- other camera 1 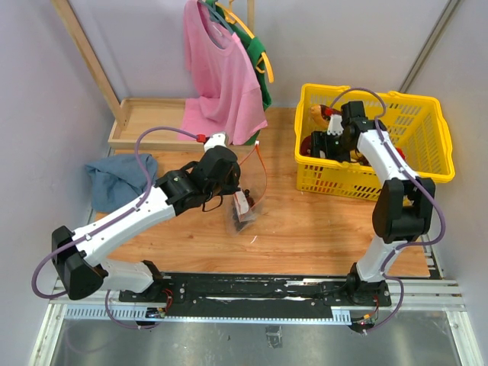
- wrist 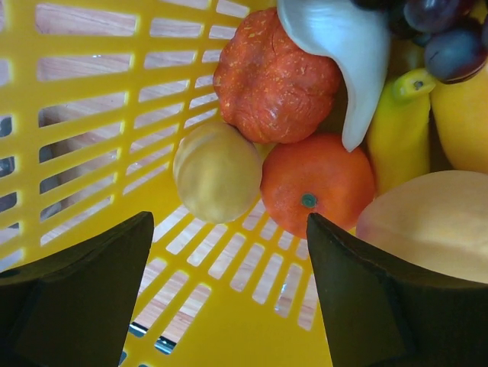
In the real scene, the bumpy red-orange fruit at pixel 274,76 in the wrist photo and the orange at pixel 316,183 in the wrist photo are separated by 6.9 cm, point to point.
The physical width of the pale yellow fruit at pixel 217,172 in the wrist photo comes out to 6.3 cm.
